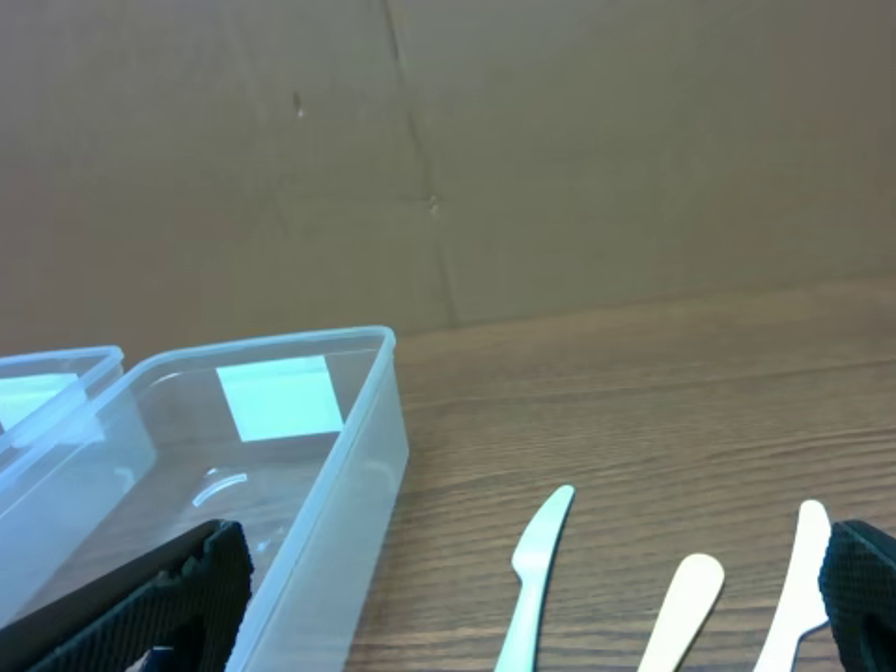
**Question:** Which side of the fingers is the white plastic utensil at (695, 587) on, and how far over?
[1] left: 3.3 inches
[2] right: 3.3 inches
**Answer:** 2

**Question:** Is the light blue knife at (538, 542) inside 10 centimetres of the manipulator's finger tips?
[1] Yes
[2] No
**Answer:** 2

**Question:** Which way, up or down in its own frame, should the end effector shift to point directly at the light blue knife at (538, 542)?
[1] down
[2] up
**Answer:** 1

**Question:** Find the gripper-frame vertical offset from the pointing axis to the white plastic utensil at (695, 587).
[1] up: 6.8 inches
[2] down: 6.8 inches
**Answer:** 2

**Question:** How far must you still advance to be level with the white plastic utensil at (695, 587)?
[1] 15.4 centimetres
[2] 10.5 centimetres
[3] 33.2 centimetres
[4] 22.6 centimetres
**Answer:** 1

